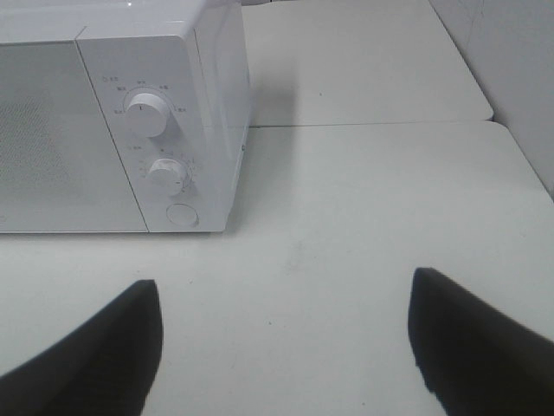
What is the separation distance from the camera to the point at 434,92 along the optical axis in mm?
699

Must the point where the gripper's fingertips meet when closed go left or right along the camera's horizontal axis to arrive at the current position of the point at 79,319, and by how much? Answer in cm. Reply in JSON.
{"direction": "left", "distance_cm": 3.9}

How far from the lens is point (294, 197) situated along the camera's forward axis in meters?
0.53

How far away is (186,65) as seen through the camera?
35.6 centimetres

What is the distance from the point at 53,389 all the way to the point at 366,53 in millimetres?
826

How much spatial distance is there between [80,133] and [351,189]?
306 millimetres

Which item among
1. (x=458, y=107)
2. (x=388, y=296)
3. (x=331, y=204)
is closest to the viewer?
(x=388, y=296)

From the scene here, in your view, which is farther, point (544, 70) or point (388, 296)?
point (544, 70)

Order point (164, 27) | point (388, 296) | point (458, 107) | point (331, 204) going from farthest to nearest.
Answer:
point (458, 107)
point (331, 204)
point (388, 296)
point (164, 27)

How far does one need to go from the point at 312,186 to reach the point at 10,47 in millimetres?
337

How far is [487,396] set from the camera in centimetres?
8.4

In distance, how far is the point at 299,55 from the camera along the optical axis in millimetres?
817

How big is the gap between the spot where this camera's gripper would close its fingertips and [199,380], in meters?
0.29

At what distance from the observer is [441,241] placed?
18.30 inches

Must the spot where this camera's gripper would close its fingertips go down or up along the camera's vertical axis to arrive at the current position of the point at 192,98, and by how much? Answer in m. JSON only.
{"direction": "up", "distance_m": 0.113}

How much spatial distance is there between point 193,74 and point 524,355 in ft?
1.09

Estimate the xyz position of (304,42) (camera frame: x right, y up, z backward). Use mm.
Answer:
(54, 295, -859)

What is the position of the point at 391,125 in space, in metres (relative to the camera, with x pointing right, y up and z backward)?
(0.168, 0.098, -0.634)

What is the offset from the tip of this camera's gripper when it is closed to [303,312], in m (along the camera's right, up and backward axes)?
(0.025, -0.083, -0.291)

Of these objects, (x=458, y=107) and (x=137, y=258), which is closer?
(x=137, y=258)

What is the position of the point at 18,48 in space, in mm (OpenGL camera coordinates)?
(-207, 115, -350)

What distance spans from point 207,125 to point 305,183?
178 millimetres

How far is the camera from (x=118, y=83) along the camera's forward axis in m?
0.37

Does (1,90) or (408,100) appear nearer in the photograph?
(1,90)

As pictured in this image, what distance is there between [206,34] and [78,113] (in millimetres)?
137

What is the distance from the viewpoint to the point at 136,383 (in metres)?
0.11

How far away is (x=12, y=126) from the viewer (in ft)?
1.33
